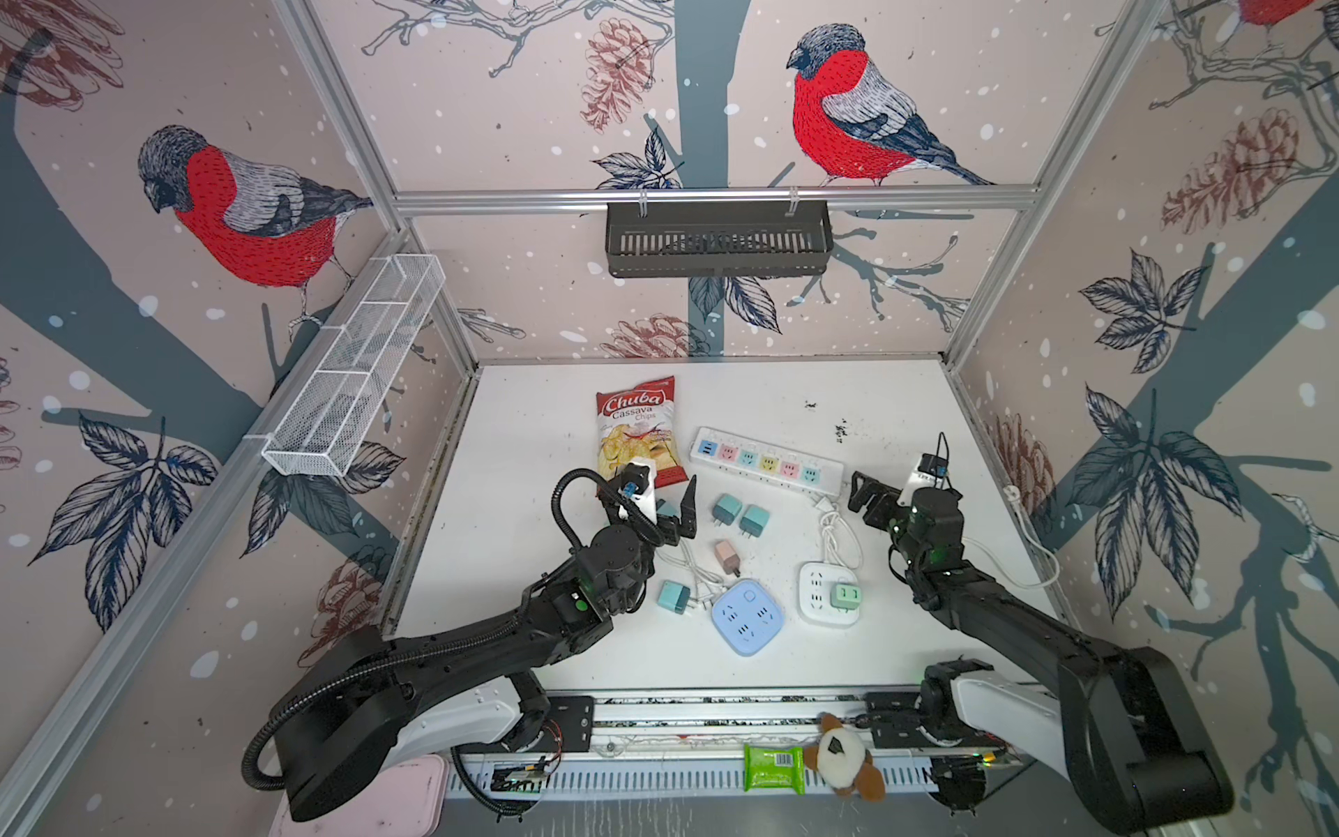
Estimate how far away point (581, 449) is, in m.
1.073
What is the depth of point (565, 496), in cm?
54.6
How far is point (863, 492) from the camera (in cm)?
80.8
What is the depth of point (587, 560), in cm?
57.2
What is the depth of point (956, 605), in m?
0.616
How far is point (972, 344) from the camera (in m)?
1.201
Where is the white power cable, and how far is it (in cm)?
(1013, 492), 102.0 cm
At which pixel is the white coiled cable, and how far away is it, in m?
(706, 583), 0.858 m
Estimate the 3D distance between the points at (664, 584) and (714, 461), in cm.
26.3
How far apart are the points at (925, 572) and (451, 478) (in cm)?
87.9
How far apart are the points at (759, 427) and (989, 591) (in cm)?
55.7
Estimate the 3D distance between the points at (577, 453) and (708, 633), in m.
0.447
